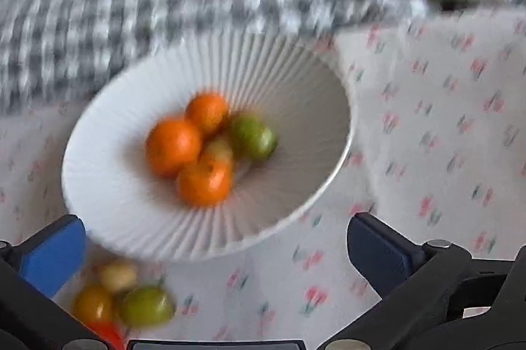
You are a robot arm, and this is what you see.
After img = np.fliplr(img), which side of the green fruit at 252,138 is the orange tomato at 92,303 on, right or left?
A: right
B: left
A
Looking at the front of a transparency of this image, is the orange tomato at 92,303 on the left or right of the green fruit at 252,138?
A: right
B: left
B
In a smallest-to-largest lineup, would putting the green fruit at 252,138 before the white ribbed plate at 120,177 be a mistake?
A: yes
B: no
B
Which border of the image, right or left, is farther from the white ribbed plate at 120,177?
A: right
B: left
A
